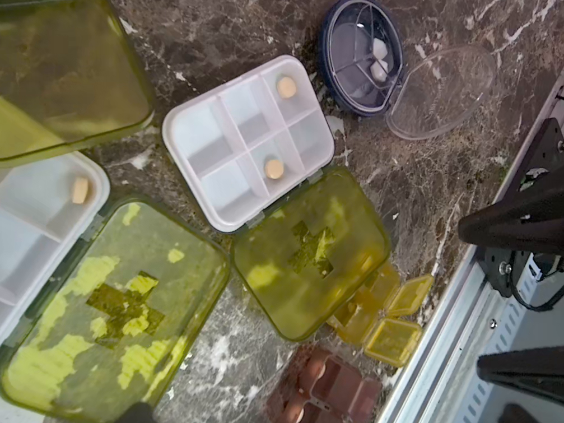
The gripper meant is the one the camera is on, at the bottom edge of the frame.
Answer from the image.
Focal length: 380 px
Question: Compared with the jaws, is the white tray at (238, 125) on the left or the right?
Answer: Left, I think.

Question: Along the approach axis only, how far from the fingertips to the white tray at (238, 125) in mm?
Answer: 137 mm from the fingertips.

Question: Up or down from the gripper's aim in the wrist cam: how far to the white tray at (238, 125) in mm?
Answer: The white tray at (238, 125) is 35 mm up.

